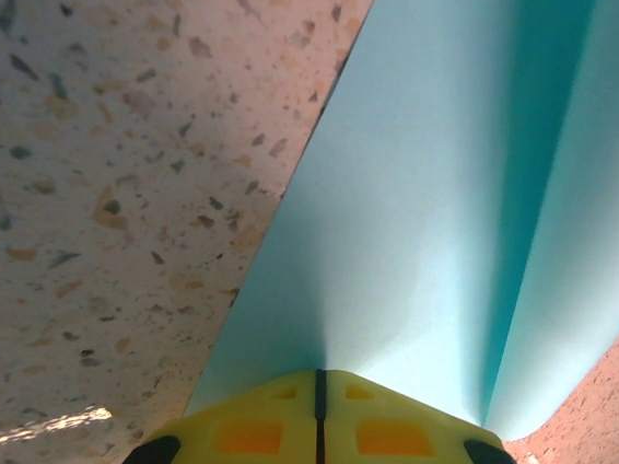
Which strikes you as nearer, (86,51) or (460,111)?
(86,51)

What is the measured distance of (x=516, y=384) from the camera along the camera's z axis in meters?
0.129

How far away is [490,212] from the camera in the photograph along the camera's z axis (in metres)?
0.090

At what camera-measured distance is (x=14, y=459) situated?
6.9 cm

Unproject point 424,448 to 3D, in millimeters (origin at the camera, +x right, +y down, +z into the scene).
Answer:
(18, 33, 64)

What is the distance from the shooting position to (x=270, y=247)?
0.233 feet

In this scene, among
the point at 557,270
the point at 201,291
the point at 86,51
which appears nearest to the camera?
the point at 86,51

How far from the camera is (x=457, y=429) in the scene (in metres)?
0.064

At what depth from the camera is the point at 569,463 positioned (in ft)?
0.724

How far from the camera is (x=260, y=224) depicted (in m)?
0.068

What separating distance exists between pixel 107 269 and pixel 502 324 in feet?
0.324

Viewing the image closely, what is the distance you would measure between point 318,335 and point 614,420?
22.4cm

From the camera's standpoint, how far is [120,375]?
7.0 cm

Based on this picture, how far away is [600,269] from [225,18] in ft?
0.328

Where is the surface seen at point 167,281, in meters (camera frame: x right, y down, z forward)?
(-0.022, 0.008, 0.066)

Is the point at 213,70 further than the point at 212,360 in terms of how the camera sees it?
No

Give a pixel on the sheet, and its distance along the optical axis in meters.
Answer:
[424, 194], 0.080 meters

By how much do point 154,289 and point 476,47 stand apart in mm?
64
